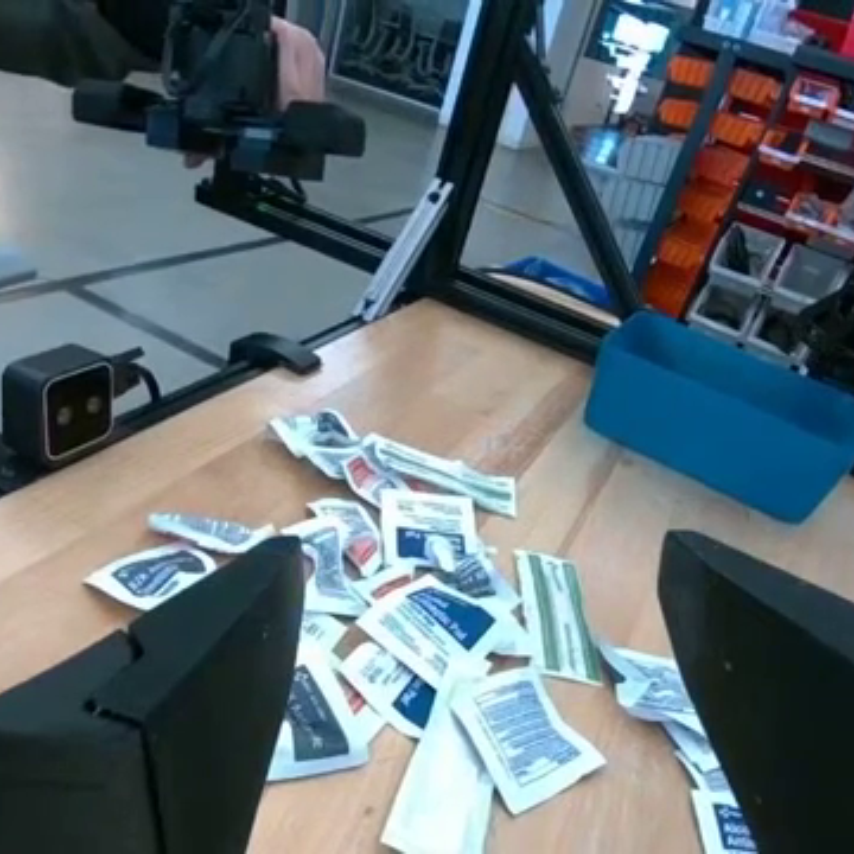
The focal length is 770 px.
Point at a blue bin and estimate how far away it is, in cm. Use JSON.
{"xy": [746, 425], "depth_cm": 51.7}
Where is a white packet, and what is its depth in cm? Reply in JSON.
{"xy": [534, 750], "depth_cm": 30.3}
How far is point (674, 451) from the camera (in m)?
0.549
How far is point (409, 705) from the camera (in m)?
0.305
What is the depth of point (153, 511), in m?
0.374
